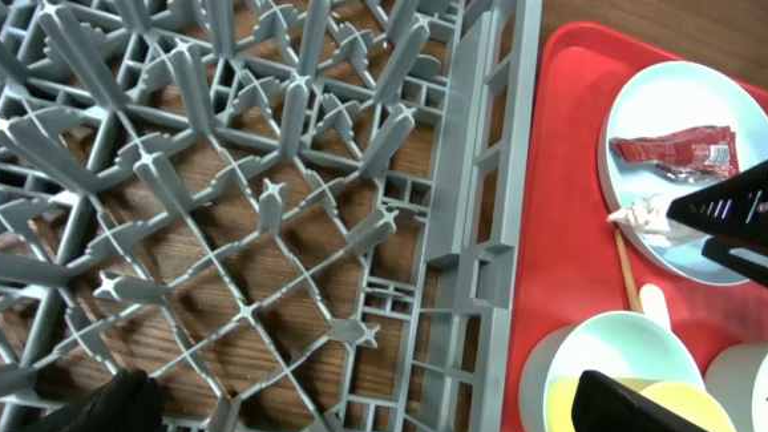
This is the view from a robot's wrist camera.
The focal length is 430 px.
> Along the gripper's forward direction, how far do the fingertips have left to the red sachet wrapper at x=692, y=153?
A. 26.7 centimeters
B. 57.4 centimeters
A
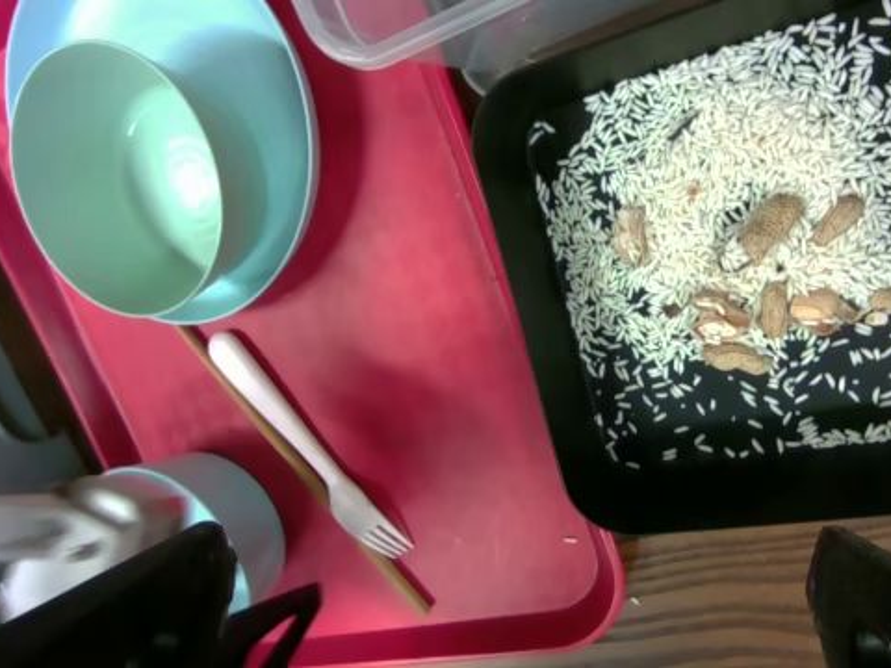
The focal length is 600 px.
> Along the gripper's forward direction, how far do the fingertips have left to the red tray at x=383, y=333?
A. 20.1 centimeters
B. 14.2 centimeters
A
